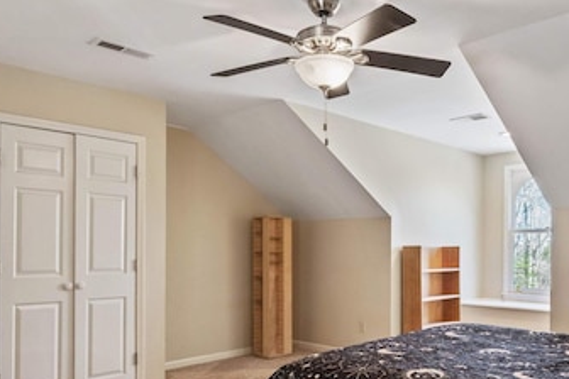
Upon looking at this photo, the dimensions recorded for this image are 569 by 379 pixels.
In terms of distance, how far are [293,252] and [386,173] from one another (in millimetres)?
1739

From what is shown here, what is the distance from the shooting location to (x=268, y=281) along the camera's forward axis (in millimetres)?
5646

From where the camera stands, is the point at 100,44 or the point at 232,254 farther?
the point at 232,254

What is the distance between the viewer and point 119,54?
3661 mm

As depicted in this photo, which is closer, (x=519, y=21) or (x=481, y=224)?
(x=519, y=21)

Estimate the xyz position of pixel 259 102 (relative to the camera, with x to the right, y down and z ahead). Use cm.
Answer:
(-19, -74, 462)

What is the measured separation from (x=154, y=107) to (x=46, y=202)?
3.91 feet

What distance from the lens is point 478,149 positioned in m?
6.06

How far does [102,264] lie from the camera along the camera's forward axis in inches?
164

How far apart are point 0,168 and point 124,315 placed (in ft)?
4.56

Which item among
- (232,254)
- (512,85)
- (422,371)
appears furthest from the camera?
(232,254)

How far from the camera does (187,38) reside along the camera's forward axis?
331 centimetres

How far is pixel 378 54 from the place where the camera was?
2.36 metres

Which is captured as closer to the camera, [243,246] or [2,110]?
[2,110]

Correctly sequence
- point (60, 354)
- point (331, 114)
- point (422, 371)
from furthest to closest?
1. point (331, 114)
2. point (60, 354)
3. point (422, 371)

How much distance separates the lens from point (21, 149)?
3.93 metres

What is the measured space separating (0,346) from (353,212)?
11.2 ft

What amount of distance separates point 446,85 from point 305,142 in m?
1.52

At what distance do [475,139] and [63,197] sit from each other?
13.5 feet

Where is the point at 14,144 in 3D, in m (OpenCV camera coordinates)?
(-1.86, -0.29, 3.91)

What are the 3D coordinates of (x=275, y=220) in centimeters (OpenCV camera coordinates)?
(-8, 37, 577)

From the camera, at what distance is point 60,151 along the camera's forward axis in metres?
4.09

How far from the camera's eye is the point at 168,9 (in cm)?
297
